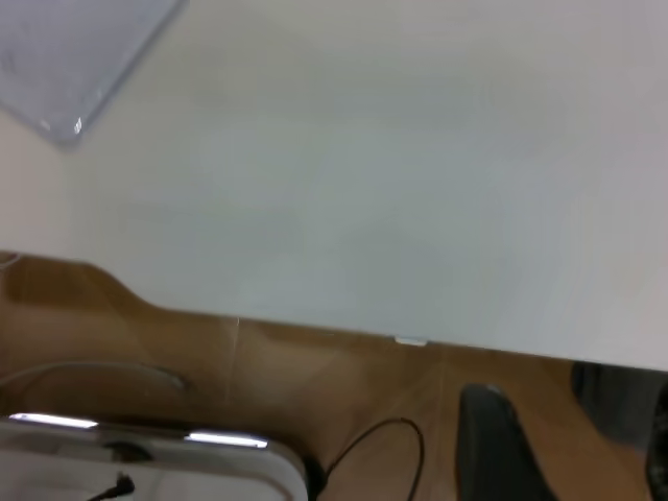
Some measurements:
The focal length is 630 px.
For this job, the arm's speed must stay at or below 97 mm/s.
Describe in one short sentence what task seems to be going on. The gripper seems to be moving near the edge of a white table, but no clear task is visible.
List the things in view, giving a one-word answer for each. table, floor, cable, gripper
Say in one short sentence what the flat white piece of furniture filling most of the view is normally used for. It is normally used for holding things and working on.
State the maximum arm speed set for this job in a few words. 97 mm/s
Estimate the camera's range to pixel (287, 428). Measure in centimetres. 89.6 cm
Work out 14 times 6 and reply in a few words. 84
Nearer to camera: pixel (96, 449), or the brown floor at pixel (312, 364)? pixel (96, 449)
